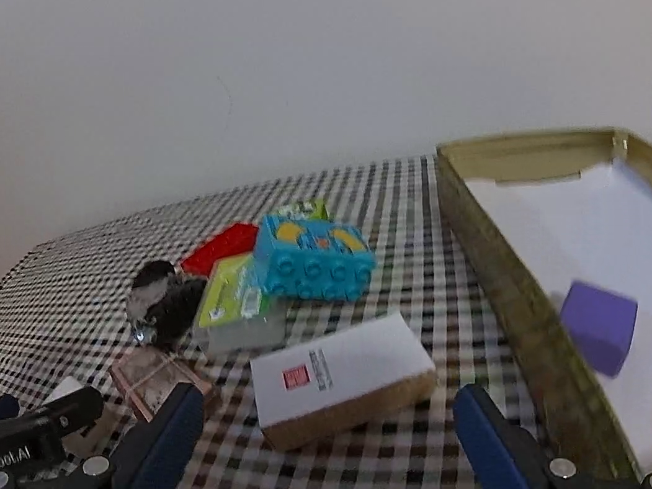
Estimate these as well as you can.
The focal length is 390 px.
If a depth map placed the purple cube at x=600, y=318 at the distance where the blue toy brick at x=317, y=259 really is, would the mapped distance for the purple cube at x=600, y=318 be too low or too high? too high
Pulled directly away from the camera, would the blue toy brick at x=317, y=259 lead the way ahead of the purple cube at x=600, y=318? yes
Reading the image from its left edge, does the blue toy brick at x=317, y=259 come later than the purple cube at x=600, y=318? no
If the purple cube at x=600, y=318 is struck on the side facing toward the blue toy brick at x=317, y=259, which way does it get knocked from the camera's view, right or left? right
